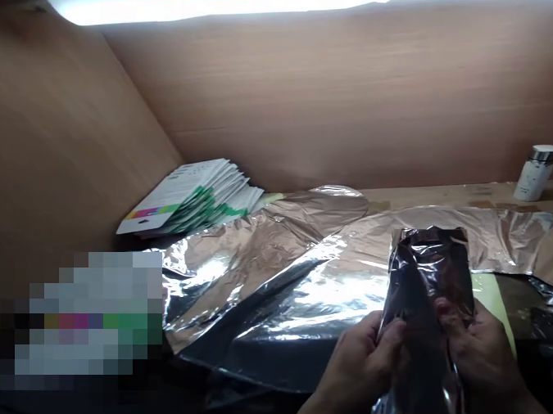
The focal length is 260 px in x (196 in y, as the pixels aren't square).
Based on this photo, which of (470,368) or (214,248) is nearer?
(470,368)

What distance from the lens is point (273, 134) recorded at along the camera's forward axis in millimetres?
785

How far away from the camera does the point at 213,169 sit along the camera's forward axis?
781mm

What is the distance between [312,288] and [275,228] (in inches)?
9.95

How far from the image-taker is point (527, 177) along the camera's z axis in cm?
47.8

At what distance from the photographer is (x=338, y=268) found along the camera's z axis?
504 millimetres

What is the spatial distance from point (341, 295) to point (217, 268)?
267mm

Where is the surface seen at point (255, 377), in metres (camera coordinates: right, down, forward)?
(-0.025, 0.313, 0.388)

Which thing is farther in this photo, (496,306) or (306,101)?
(306,101)

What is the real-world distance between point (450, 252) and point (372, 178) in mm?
530

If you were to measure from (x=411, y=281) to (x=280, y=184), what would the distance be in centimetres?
67.3

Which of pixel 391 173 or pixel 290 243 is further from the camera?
pixel 391 173

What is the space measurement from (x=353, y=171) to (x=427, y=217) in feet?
1.01

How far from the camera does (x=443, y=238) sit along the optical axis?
28.0cm

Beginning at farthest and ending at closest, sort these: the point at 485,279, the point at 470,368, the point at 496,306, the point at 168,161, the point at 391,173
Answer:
the point at 168,161 → the point at 391,173 → the point at 485,279 → the point at 496,306 → the point at 470,368

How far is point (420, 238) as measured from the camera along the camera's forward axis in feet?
0.96

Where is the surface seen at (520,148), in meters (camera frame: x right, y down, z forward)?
(0.635, -0.217, 0.522)

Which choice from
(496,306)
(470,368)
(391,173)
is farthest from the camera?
(391,173)

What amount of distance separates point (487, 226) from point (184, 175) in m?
0.79

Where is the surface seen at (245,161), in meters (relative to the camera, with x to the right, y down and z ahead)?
(-0.085, -0.188, 0.899)

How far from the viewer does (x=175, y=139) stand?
922mm

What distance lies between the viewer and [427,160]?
2.111 ft

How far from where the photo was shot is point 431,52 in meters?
0.48
